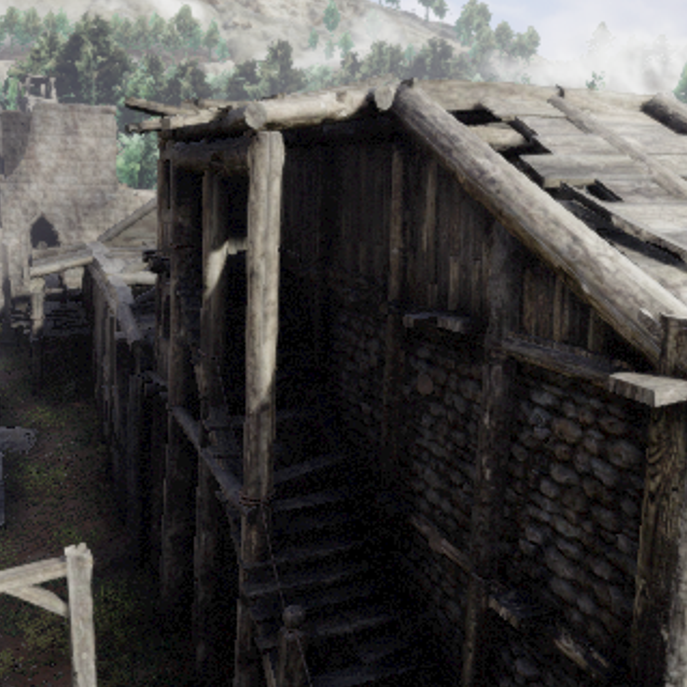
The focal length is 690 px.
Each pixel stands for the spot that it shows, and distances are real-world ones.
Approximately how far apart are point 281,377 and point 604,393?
6.67 metres

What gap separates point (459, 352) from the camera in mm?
8949

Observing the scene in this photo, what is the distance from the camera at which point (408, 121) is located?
9.26m

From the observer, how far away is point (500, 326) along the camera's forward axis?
7.98m

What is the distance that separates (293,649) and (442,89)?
776 centimetres

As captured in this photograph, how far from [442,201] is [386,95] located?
5.58 ft

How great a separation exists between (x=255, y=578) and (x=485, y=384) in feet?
14.8

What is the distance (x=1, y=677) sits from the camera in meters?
13.5

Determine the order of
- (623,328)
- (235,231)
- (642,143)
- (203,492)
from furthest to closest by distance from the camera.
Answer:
1. (235,231)
2. (203,492)
3. (642,143)
4. (623,328)

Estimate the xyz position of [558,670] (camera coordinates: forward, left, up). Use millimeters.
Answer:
(7593, -2262, -3435)

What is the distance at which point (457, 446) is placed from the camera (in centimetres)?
908

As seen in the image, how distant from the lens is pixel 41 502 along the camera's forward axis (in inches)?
775

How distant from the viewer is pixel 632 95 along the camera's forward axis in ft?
36.8

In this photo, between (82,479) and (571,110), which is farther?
(82,479)

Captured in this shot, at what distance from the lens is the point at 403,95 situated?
9463mm

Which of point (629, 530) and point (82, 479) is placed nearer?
point (629, 530)

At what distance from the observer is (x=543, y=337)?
7.57 meters

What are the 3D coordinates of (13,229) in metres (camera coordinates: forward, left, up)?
(35.15, 17.28, 6.05)

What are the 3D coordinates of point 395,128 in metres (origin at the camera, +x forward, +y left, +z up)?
(9.72, -0.73, 3.10)

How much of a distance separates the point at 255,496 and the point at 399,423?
2352mm

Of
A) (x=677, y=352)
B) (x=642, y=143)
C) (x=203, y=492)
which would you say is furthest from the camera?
(x=203, y=492)

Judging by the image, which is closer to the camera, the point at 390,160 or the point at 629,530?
the point at 629,530

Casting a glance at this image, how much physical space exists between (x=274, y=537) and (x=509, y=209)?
19.1 ft
